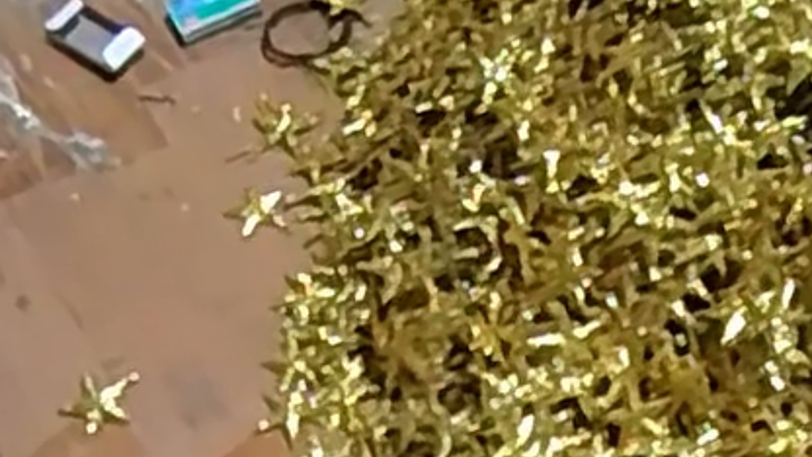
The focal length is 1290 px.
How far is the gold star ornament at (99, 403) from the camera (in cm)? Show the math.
Opposite edges: (59, 414), (140, 378)
Real size ≈ 4.6 cm
Apparent size = √((140 − 59)² + (414 − 378)²) = 89 px
Depth = focal length × real size / apparent size = 1290 × 4.6 / 89 = 66.7 cm
